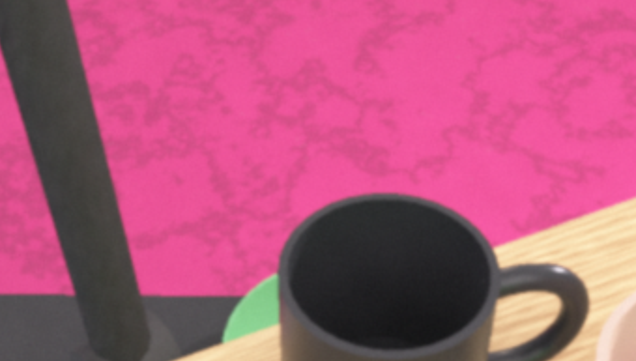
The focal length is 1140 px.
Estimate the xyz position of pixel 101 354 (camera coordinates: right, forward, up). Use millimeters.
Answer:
(-154, 810, -124)

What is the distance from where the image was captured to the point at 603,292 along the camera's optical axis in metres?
0.447

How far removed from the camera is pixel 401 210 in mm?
379

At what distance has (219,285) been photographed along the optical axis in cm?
189.6

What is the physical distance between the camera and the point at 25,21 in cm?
64.1

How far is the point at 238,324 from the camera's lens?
0.940m

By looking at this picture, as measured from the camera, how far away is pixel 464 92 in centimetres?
226.3

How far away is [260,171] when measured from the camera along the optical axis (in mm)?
2097

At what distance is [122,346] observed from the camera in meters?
0.803
